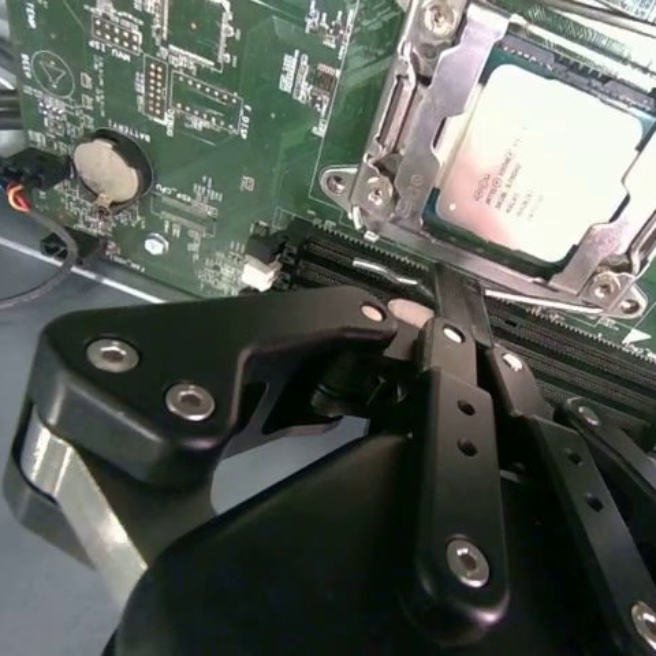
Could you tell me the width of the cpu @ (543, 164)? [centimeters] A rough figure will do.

4

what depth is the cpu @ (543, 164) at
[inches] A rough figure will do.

5

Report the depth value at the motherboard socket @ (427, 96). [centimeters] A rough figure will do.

13

